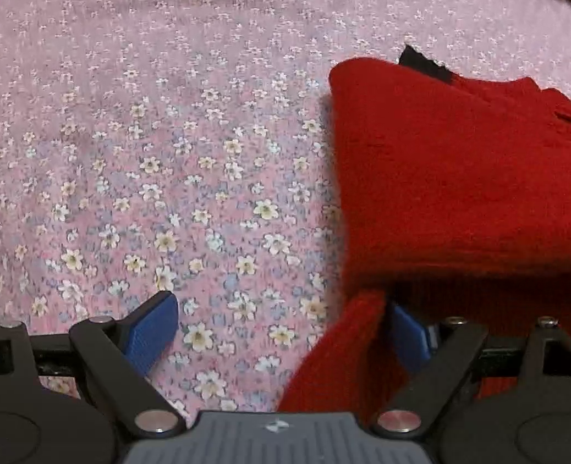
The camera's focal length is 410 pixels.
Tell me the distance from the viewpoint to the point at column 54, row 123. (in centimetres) 23.5cm
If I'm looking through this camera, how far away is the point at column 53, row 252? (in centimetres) 17.2cm
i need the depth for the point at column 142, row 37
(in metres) 0.313m
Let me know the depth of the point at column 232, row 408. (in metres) 0.143m
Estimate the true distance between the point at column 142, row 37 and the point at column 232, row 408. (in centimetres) 30.8cm
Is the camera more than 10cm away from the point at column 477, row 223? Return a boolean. true
